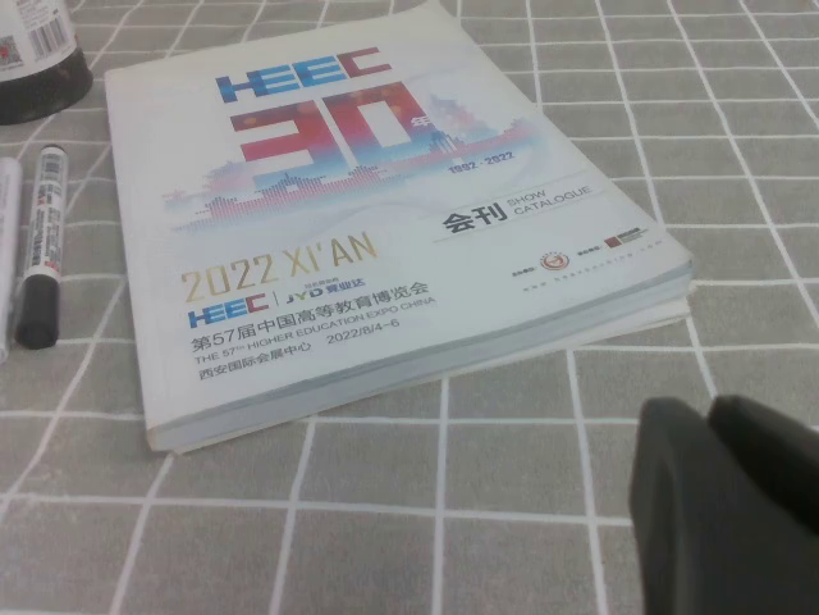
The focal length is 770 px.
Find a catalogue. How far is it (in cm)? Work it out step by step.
Pixel: (384, 218)
Endpoints: (127, 266), (586, 158)
Size in the image = √((586 - 127)² + (266 - 158)²) = 472 px
Physical size ≈ 21.1 cm
Distance from the camera = focal length · physical size / size in the image = 770 · 21.1 / 472 = 34.4 cm
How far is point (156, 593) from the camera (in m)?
0.23
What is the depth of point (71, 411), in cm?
28.7
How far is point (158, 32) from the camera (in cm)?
53.6
